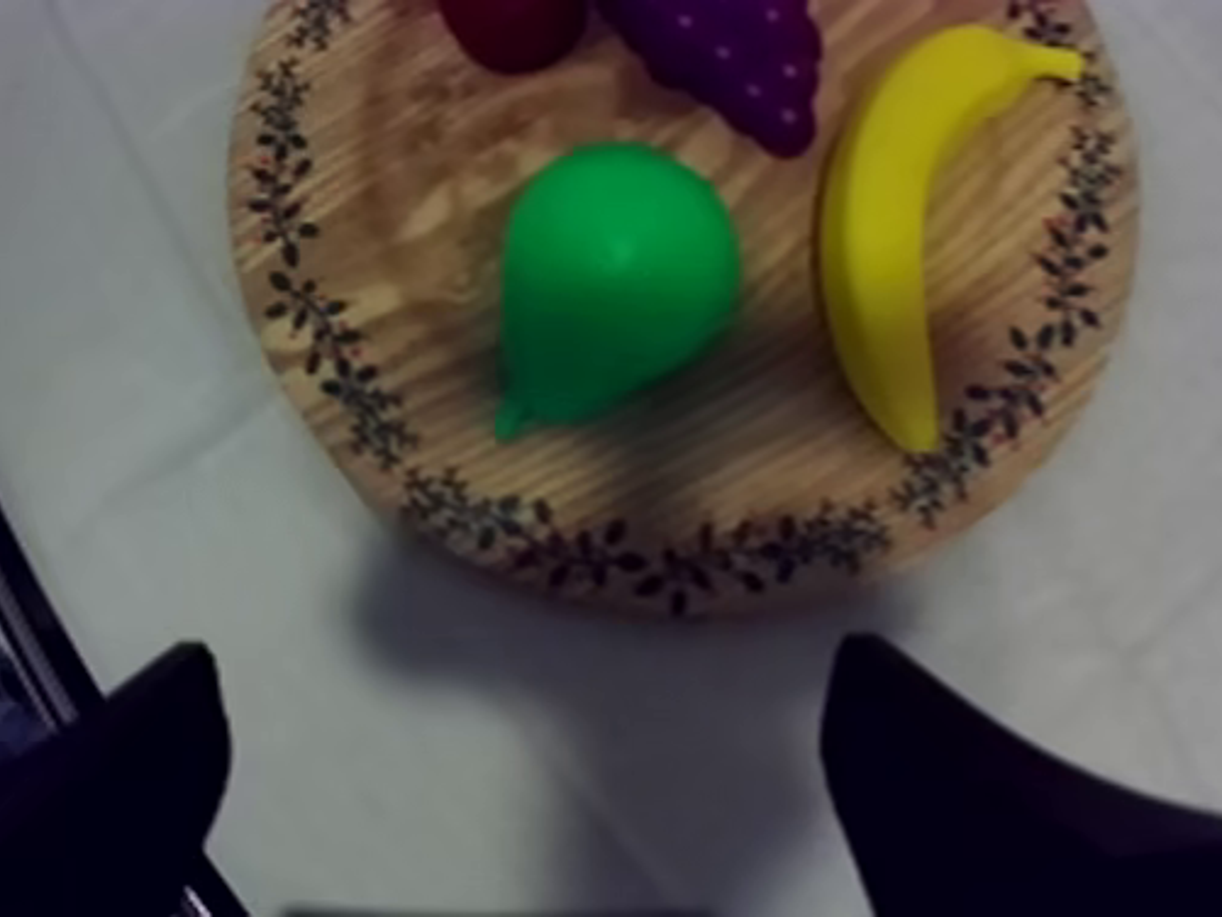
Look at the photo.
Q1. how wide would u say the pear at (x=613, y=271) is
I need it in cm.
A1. about 6.2 cm

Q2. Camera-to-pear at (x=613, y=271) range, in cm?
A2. about 23.4 cm

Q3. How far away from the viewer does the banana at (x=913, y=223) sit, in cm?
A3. about 24.4 cm

